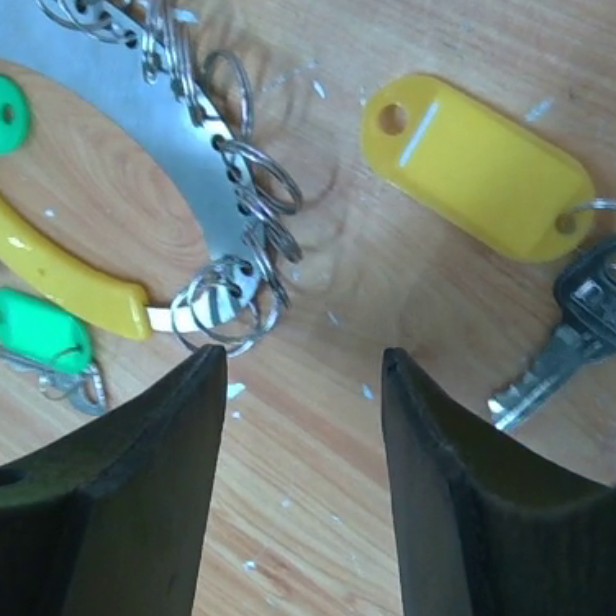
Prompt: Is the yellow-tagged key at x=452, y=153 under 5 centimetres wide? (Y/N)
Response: Y

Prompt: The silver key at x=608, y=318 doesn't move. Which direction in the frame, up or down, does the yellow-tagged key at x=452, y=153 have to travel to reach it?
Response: down

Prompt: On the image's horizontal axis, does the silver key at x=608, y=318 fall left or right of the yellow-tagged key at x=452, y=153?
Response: right

